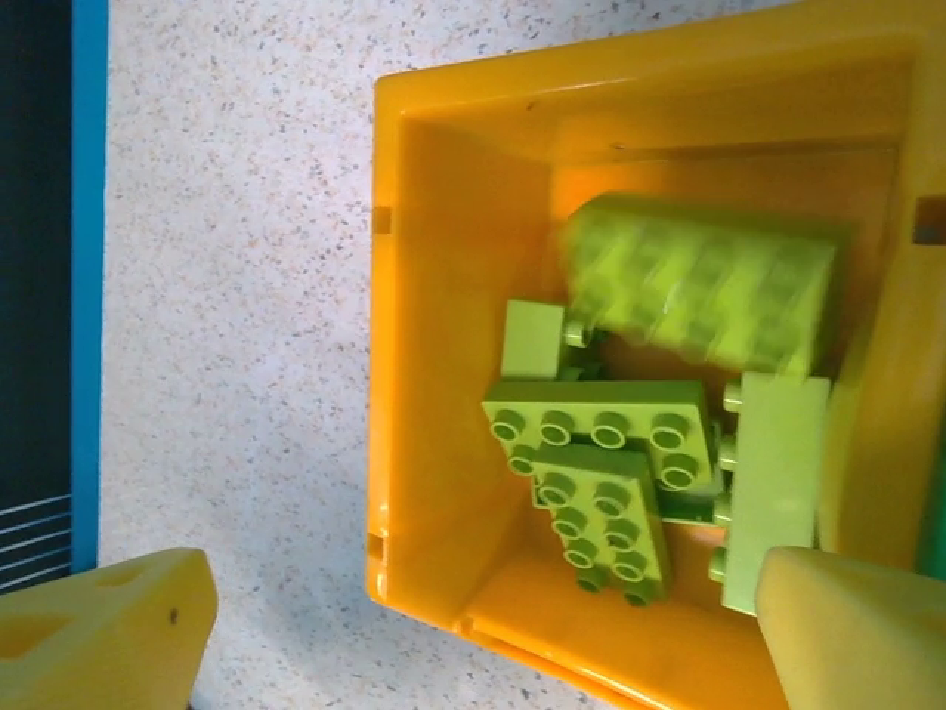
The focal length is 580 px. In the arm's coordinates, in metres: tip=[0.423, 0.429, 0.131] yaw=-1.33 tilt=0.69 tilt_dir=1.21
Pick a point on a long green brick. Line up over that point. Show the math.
Long green brick: at (655, 417)
Going straight down, the gripper lands at: (642, 467)
Error right in the image ≈ 0.004 m
Error up in the image ≈ 0.015 m
Image right, in the arm's axes = (cos(yaw), sin(yaw)) = (cos(-1.33), sin(-1.33)) = (0.238, -0.971)
Image up, in the arm's axes = (-sin(yaw), cos(yaw)) = (0.971, 0.238)
Move = error right × image right + error up × image up = 0.004 × (0.238, -0.971) + 0.015 × (0.971, 0.238) = (0.016, 0.000) m
Target = tip + move = (0.423, 0.429) + (0.016, 0.000) = (0.439, 0.429) m
Length of the move = √(0.016² + 0.000²) = 0.016 m
Lined up already (within 0.02 m)? 0.016 < 0.02, so yes
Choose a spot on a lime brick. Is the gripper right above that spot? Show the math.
Lime brick: at (596, 491)
Going straight down, the gripper lands at: (642, 467)
Error right in the image ≈ -0.012 m
Error up in the image ≈ -0.008 m
Image right, in the arm's axes = (cos(yaw), sin(yaw)) = (cos(-1.33), sin(-1.33)) = (0.238, -0.971)
Image up, in the arm's axes = (-sin(yaw), cos(yaw)) = (0.971, 0.238)
Move = error right × image right + error up × image up = -0.012 × (0.238, -0.971) + (-0.008) × (0.971, 0.238) = (-0.011, 0.010) m
Target = tip + move = (0.423, 0.429) + (-0.011, 0.010) = (0.412, 0.439) m
Length of the move = √((-0.011)² + 0.010²) = 0.015 m
Lined up (within 0.02 m)? 0.015 < 0.02, so yes
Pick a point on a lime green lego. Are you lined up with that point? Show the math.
Lime green lego: at (727, 289)
Going straight down, the gripper lands at: (642, 467)
Error right in the image ≈ 0.022 m
Error up in the image ≈ 0.047 m
Image right, in the arm's axes = (cos(yaw), sin(yaw)) = (cos(-1.33), sin(-1.33)) = (0.238, -0.971)
Image up, in the arm's axes = (-sin(yaw), cos(yaw)) = (0.971, 0.238)
Move = error right × image right + error up × image up = 0.022 × (0.238, -0.971) + 0.047 × (0.971, 0.238) = (0.051, -0.010) m
Target = tip + move = (0.423, 0.429) + (0.051, -0.010) = (0.474, 0.419) m
Length of the move = √(0.051² + (-0.010)²) = 0.052 m
Lined up (within 0.02 m)? 0.052 ≥ 0.02, so no
